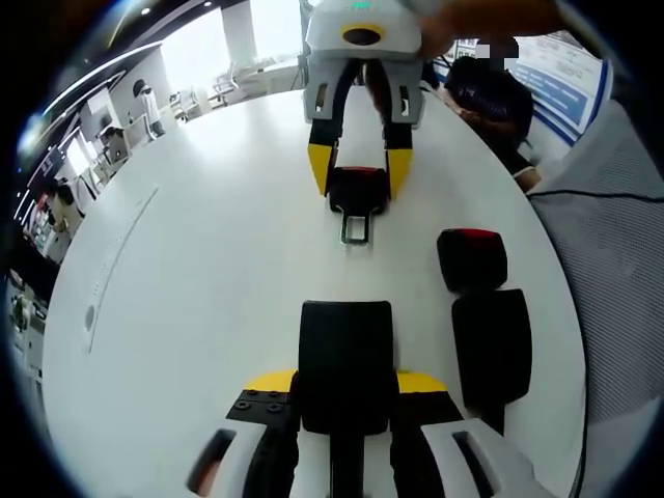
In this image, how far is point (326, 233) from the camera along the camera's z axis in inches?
7.25

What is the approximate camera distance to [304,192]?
0.699ft

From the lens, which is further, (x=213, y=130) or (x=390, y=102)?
(x=213, y=130)

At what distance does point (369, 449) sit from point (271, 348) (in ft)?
0.31

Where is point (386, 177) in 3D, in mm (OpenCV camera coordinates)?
(38, -79, 185)

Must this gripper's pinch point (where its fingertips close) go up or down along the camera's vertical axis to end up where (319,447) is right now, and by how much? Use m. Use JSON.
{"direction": "down", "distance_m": 0.055}

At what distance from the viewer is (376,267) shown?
0.17 meters

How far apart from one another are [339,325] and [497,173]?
30.0cm

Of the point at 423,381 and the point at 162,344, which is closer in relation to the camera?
the point at 423,381

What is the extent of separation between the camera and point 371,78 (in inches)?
5.86

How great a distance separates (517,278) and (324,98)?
0.765ft

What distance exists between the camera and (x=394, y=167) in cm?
17.0

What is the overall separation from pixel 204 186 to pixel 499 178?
39.9 centimetres

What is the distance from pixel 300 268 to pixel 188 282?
108 mm

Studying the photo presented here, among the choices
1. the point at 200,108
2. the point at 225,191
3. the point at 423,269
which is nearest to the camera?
the point at 423,269

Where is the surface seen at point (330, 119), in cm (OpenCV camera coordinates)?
(-1.2, -12.4, 15.7)

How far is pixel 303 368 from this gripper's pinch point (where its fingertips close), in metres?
0.03

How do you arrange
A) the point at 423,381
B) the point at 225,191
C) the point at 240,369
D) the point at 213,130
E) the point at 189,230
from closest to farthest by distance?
the point at 423,381 < the point at 240,369 < the point at 189,230 < the point at 225,191 < the point at 213,130

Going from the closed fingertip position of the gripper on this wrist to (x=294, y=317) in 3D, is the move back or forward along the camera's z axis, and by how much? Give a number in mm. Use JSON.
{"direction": "forward", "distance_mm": 32}

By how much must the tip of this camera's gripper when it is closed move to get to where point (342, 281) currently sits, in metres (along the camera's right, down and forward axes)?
(-0.004, -0.047, 0.045)

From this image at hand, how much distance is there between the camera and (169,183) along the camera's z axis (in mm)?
259

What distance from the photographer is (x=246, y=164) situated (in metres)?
0.25

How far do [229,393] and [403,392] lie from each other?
11.5 centimetres

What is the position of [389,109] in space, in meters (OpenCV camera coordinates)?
(0.038, -0.129, 0.147)

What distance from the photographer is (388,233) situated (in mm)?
182

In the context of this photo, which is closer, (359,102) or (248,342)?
(248,342)

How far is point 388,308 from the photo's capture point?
11.1 cm
